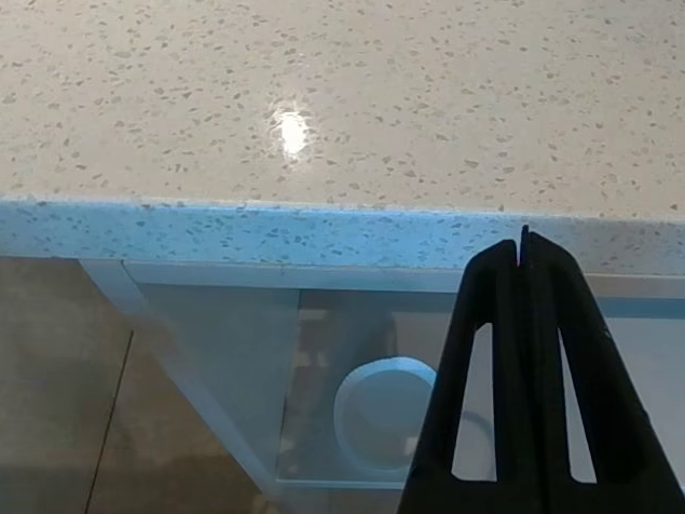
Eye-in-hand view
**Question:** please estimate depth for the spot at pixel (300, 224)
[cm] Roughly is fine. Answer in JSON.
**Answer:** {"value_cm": 26}

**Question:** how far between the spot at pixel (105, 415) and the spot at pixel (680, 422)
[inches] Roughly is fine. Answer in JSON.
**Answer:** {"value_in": 34}

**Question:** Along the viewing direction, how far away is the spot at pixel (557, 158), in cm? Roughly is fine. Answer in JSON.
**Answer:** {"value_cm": 26}

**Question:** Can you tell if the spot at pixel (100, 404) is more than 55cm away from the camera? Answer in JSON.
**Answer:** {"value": true}

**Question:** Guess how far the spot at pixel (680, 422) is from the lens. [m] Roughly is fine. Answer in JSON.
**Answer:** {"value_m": 0.57}

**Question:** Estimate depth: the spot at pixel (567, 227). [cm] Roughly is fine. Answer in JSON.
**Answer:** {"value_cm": 24}

